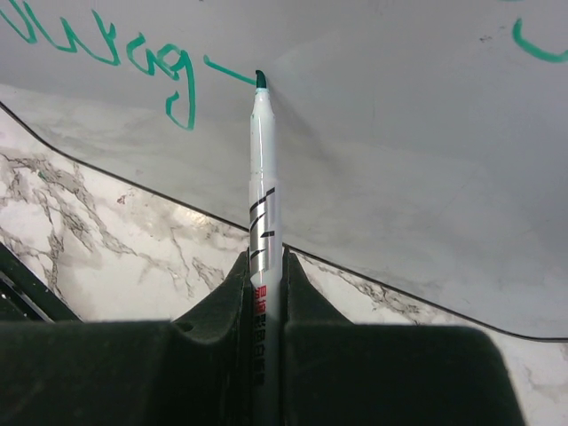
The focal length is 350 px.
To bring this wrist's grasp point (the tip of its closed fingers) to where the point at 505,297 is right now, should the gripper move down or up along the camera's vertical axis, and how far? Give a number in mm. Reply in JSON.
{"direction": "down", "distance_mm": 45}

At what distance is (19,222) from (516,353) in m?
0.436

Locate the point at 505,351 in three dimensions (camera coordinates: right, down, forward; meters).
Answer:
(0.174, 0.109, 0.273)

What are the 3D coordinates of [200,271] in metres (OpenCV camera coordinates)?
(-0.073, 0.047, 0.294)

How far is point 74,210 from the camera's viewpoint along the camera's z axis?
0.991 ft

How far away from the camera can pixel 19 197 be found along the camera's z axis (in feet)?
1.006

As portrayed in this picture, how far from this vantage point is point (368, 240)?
27.8 cm

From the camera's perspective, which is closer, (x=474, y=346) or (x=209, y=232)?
(x=474, y=346)

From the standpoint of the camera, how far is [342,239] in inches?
11.00

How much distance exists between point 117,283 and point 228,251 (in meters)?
0.105

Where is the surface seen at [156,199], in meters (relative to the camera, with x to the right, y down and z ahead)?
(-0.110, -0.013, 0.293)

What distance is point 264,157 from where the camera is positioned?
107 mm

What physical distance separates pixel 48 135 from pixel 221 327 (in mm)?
312

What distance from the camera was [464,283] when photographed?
272mm

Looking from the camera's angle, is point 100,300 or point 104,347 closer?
point 104,347

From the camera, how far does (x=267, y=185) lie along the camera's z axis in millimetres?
107

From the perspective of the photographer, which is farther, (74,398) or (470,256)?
(470,256)

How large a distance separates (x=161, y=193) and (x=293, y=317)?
24.1cm

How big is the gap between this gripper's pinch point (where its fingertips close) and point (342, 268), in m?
0.144

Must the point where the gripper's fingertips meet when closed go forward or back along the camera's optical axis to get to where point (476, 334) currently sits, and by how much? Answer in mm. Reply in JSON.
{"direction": "back", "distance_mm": 115}

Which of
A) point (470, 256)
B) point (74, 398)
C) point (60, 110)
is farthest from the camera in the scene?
point (60, 110)

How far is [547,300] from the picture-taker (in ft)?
0.873

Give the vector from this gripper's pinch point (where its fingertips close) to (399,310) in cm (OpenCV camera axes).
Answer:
(9.7, 5.7, 13.0)

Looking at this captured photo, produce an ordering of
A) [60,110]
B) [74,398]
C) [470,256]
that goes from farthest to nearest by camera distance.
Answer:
[60,110]
[470,256]
[74,398]

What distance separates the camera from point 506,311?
271 millimetres

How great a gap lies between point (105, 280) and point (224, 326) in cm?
27.5

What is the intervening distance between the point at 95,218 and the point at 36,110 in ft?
0.349
